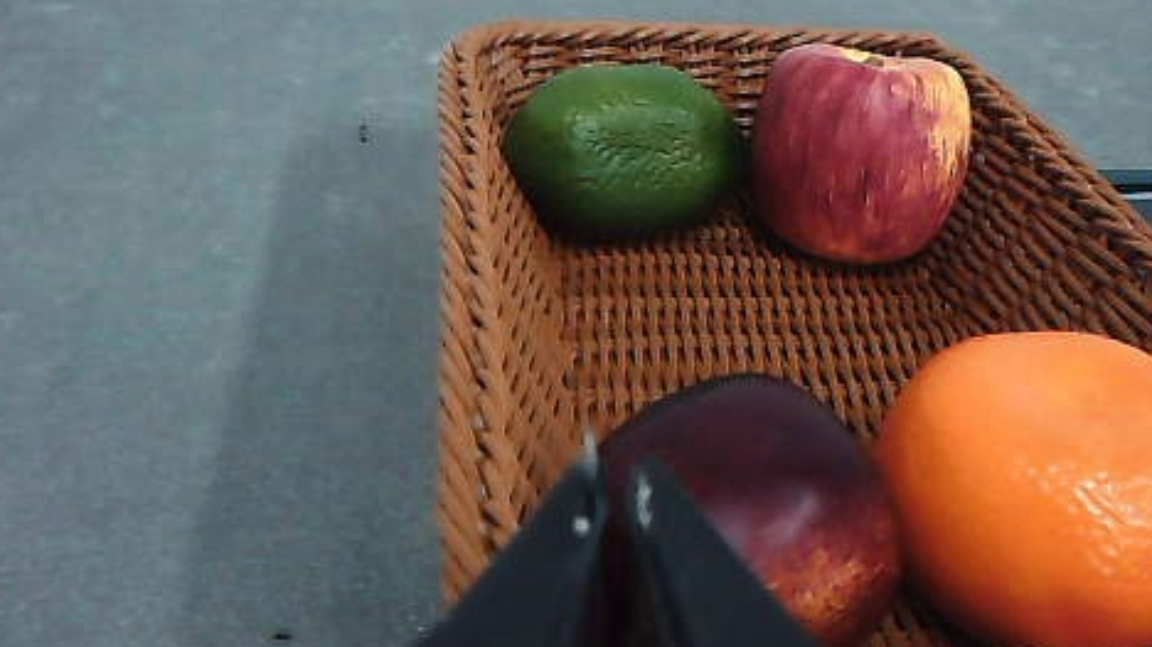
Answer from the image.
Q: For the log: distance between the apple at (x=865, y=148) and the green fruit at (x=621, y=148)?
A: I'd say 76 millimeters.
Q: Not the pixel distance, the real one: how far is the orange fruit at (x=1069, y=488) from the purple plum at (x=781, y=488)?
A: Best guess: 58 millimeters.
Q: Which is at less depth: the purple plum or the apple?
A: The purple plum is nearer.
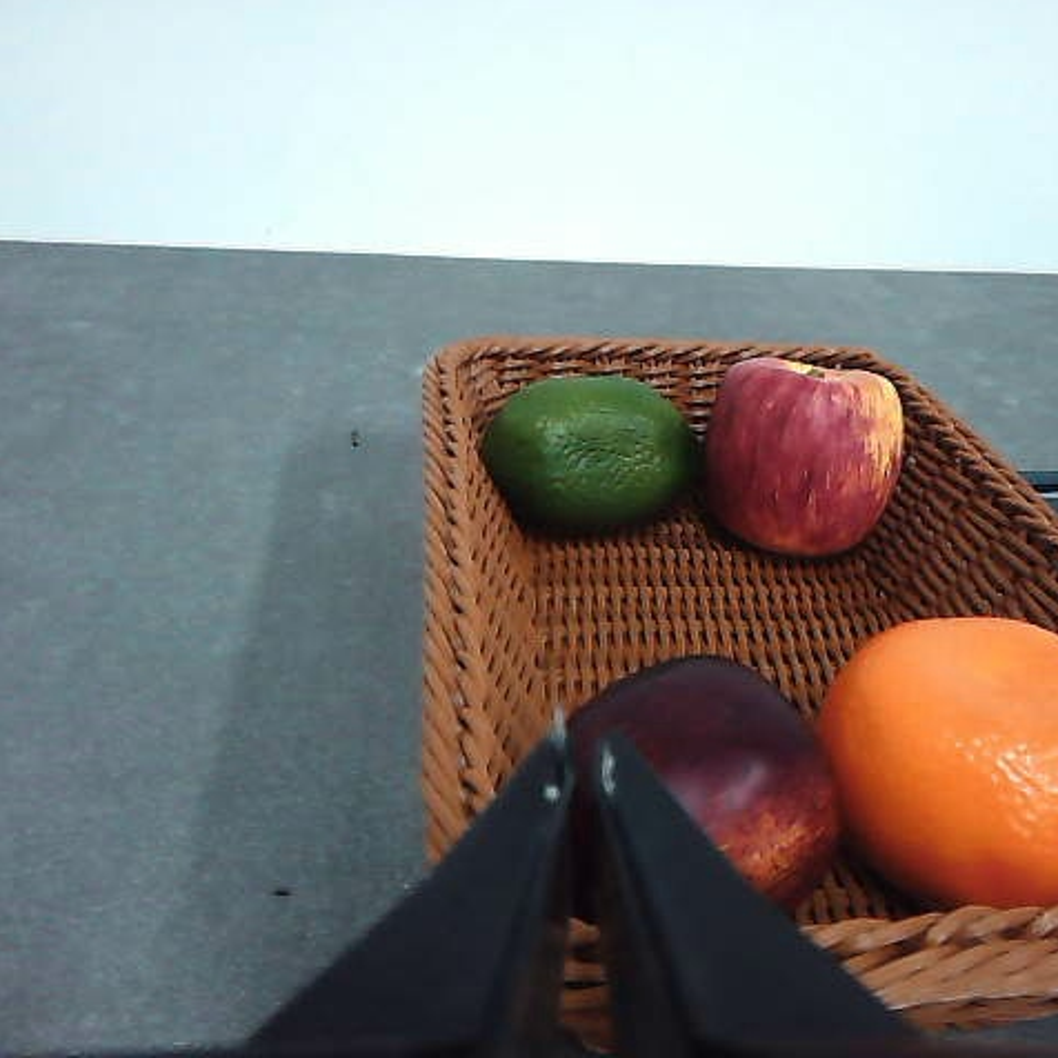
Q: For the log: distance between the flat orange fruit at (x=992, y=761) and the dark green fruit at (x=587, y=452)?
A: I'd say 180 millimeters.
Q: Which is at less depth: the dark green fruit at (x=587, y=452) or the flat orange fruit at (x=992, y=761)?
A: The flat orange fruit is nearer.
